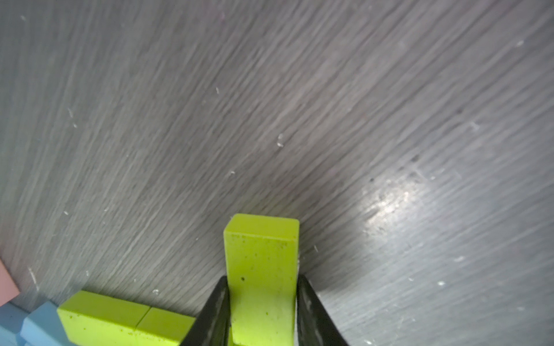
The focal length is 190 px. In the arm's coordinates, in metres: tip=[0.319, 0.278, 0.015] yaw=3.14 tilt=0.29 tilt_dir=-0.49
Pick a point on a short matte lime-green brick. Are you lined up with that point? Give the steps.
Short matte lime-green brick: at (260, 238)
Going straight down, the gripper lands at: (269, 284)
Gap right in the picture ~ -0.001 m
Gap up in the picture ~ 0.034 m
Picture right, in the arm's axes = (cos(yaw), sin(yaw)) = (cos(3.14), sin(3.14)) = (-1.000, 0.002)
Picture up, in the arm's axes = (-sin(yaw), cos(yaw)) = (-0.002, -1.000)
Move = gap right * picture right + gap up * picture up = -0.001 * (-1.000, 0.002) + 0.034 * (-0.002, -1.000) = (0.001, -0.034) m
Target = tip + move = (0.319, 0.278) + (0.001, -0.034) = (0.320, 0.244) m
Distance to move = sqrt(0.001**2 + (-0.034)**2) = 0.034 m
Lined up (within 0.02 m)? 0.034 >= 0.02, so no
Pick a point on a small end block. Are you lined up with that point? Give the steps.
Small end block: at (162, 329)
Going straight down, the gripper lands at: (269, 284)
Gap right in the picture ~ -0.062 m
Gap up in the picture ~ -0.039 m
Picture right, in the arm's axes = (cos(yaw), sin(yaw)) = (cos(3.14), sin(3.14)) = (-1.000, 0.002)
Picture up, in the arm's axes = (-sin(yaw), cos(yaw)) = (-0.002, -1.000)
Move = gap right * picture right + gap up * picture up = -0.062 * (-1.000, 0.002) + (-0.039) * (-0.002, -1.000) = (0.062, 0.039) m
Target = tip + move = (0.319, 0.278) + (0.062, 0.039) = (0.381, 0.317) m
Distance to move = sqrt(0.062**2 + 0.039**2) = 0.073 m
Lined up (within 0.02 m)? 0.073 >= 0.02, so no
